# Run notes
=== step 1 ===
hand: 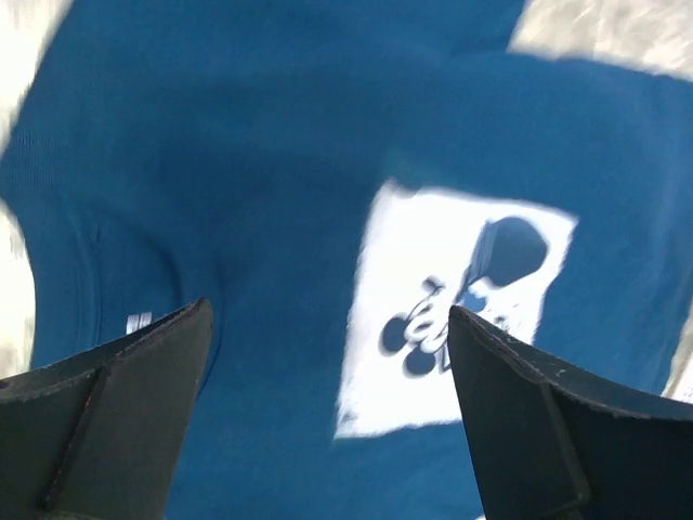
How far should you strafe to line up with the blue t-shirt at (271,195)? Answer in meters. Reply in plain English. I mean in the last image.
The lateral offset of the blue t-shirt at (271,195) from the gripper fingertips is 0.035 m left.
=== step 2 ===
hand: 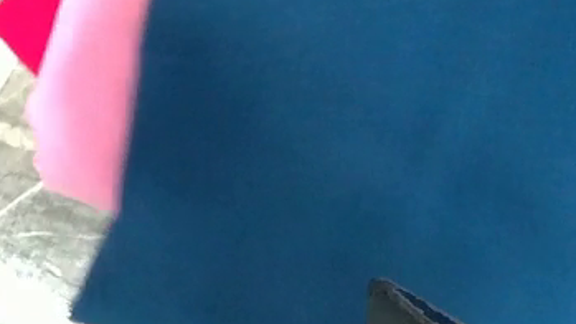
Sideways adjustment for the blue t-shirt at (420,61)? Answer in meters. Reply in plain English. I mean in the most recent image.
The lateral move that lines the hand up with the blue t-shirt at (420,61) is 0.074 m right.
